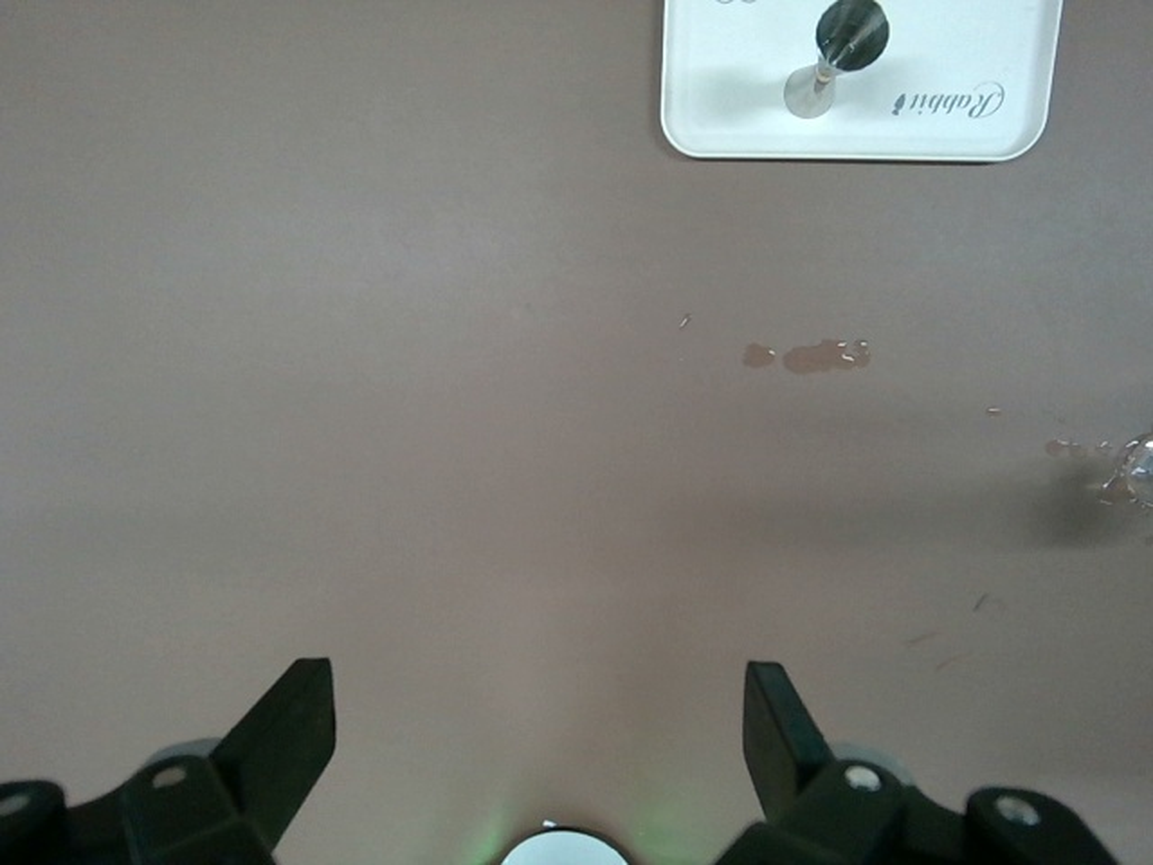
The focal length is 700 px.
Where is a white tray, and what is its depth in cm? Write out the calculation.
Pixel: (955, 91)
Endpoints: (663, 81), (1051, 81)
Size in the image = 1051 - 663 = 388 px
Physical size ≈ 30.9 cm
Distance = focal length * physical size / size in the image = 700 * 30.9 / 388 = 55.7 cm
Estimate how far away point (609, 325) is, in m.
0.61
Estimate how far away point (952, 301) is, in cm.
59.1
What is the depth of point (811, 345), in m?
0.60
